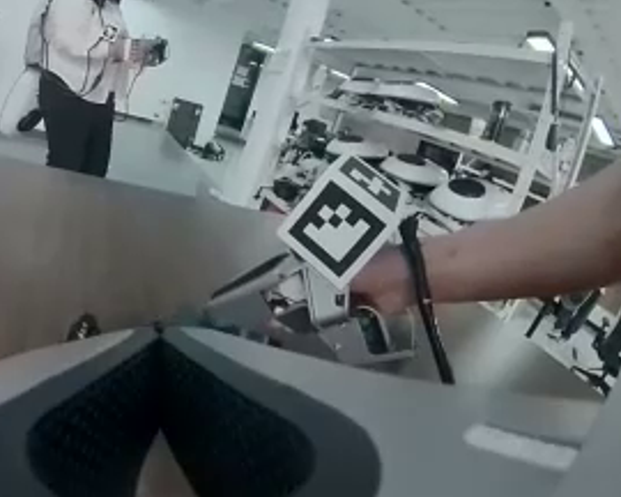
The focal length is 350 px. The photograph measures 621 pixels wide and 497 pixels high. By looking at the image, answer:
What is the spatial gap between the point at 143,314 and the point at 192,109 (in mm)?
5771

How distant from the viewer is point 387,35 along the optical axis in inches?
182.58

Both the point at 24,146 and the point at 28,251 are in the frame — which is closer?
the point at 28,251

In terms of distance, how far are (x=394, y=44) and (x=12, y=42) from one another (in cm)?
314.6

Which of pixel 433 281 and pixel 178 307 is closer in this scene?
pixel 433 281

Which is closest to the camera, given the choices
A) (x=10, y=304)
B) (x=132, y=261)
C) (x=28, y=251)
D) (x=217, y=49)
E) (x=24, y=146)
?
(x=10, y=304)

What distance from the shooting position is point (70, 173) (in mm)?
513

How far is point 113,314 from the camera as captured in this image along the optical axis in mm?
296

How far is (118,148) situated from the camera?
3.295 meters

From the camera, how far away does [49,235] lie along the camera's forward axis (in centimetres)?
33.5

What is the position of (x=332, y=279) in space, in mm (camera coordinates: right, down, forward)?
(16, 23, 280)

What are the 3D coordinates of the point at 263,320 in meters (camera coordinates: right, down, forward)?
(-0.040, 0.066, 0.327)

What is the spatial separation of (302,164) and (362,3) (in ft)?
8.900

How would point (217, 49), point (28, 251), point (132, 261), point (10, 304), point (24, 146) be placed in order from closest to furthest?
point (10, 304) → point (28, 251) → point (132, 261) → point (24, 146) → point (217, 49)

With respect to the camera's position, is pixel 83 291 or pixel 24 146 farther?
pixel 24 146

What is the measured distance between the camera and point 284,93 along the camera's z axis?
266.2 centimetres

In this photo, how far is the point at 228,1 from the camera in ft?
14.261

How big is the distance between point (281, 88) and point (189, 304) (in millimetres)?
2655

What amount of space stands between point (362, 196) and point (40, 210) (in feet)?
1.313

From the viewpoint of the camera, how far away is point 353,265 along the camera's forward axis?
0.275m

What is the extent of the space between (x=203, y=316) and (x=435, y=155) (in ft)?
25.952

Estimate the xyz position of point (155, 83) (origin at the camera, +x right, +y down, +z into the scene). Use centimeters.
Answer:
(-234.2, -261.9, 474.7)

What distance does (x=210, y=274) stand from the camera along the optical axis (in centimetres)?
44.8
